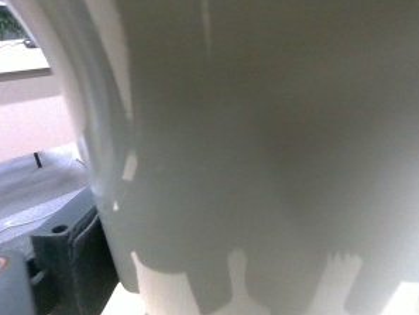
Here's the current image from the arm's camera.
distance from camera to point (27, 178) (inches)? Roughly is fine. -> around 79 inches
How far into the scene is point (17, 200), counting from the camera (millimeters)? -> around 1810 millimeters
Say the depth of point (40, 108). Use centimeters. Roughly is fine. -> around 143 centimeters
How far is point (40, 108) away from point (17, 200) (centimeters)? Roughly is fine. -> around 67 centimeters
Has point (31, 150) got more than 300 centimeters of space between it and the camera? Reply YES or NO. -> NO
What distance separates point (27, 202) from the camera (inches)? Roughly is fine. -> around 70 inches
